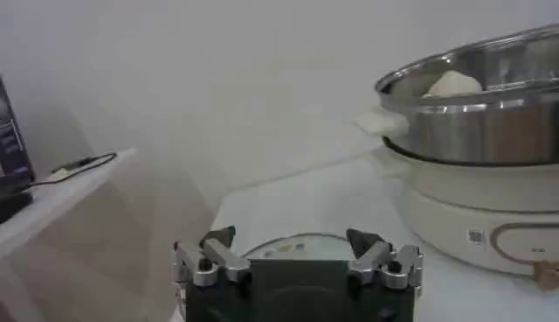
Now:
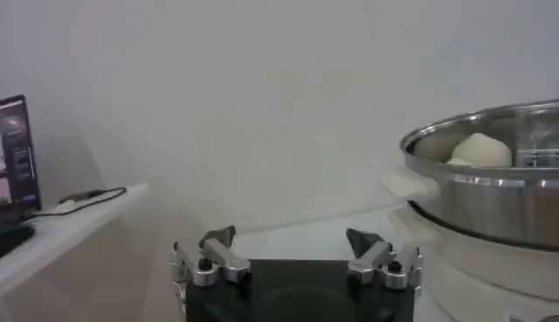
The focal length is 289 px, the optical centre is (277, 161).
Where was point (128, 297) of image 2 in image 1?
[133, 258]
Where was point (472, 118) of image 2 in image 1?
[444, 58]
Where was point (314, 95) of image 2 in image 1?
[293, 47]
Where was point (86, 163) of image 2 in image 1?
[72, 133]
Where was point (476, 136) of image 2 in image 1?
[448, 73]
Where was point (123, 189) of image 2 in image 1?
[113, 154]
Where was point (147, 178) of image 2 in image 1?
[136, 144]
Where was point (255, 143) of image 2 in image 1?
[239, 100]
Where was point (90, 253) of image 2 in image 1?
[90, 221]
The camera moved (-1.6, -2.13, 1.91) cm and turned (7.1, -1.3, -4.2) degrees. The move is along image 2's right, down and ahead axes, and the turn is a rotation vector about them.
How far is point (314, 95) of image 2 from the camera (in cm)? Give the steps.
Same point in image 1: (293, 47)
Lens distortion: small
Without the rotation = (293, 47) rotated by (-7.1, 1.3, 4.2) degrees = (306, 88)
Shift in x = 306 - 314 = -8 px, too small to triangulate
Depth by eye ≈ 64.7 cm
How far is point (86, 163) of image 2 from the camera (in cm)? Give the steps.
Same point in image 1: (72, 133)
Lens distortion: small
Without the rotation = (72, 133) rotated by (-7.1, 1.3, 4.2) degrees = (84, 155)
Shift in y = 155 - 163 = -8 px, too small to triangulate
Depth by eye ≈ 77.4 cm
